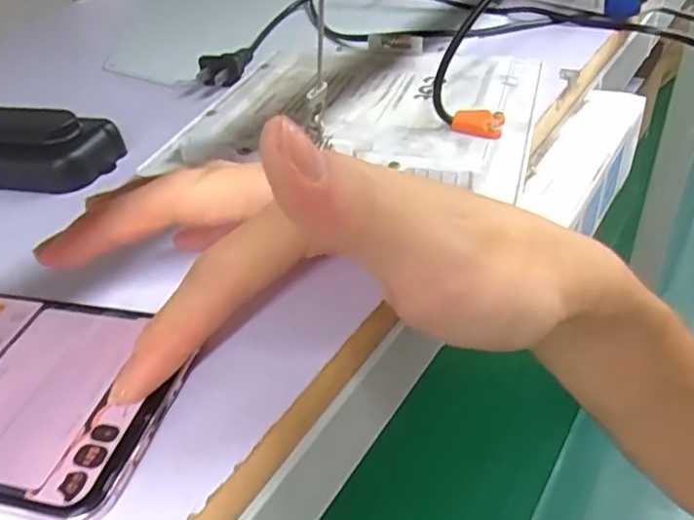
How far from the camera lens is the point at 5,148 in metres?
0.296

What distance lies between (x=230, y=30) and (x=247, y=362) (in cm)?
79.8

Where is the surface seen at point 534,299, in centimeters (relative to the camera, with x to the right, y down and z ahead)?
(5.2, 1.1, 17.4)

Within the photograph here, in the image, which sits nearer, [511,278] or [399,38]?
[511,278]

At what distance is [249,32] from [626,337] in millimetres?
788

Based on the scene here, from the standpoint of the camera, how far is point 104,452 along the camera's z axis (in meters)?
0.167

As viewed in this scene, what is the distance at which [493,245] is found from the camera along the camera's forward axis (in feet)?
0.553

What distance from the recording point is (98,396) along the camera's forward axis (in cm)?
18.1

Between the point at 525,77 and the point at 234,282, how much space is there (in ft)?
0.785

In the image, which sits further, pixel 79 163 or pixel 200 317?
pixel 79 163

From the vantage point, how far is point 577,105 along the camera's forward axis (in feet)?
1.175

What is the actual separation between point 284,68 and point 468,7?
0.177 m

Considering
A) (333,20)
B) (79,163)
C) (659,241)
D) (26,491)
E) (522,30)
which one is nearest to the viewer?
(26,491)

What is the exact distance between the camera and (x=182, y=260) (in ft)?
0.767

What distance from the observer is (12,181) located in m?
0.297

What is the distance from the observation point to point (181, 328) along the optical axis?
170mm

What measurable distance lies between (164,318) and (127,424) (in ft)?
0.106

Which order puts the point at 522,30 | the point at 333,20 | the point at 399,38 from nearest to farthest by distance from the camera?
1. the point at 399,38
2. the point at 522,30
3. the point at 333,20

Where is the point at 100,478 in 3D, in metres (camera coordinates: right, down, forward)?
(-0.065, 0.058, 0.161)

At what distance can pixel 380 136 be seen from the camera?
29.4 cm

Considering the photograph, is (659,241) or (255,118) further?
(659,241)

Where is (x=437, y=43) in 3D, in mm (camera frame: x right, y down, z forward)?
(59, -143, 414)

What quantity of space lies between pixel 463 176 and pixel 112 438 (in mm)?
168
